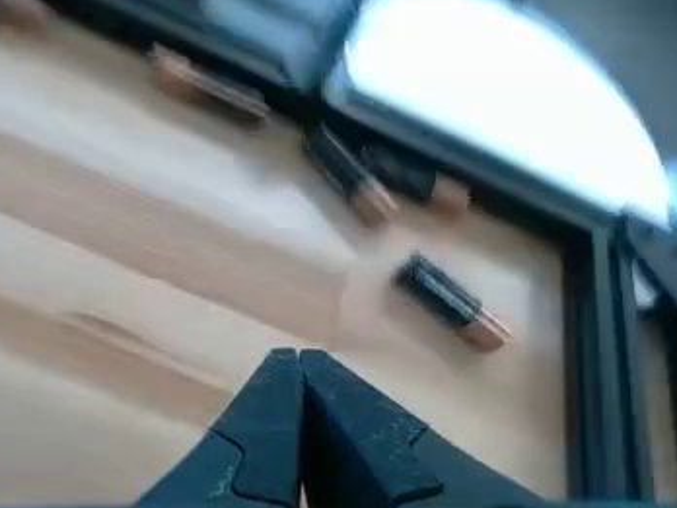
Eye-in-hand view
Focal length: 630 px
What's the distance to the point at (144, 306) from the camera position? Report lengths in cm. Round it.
Approx. 20 centimeters.
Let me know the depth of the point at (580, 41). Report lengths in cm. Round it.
Approx. 237 centimeters.
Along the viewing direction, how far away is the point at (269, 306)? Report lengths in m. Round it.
Approx. 0.22 meters.
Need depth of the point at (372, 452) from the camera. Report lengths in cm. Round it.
Approx. 7 centimeters.
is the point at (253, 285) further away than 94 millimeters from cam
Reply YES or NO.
YES.
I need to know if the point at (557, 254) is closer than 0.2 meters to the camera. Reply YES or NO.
NO.
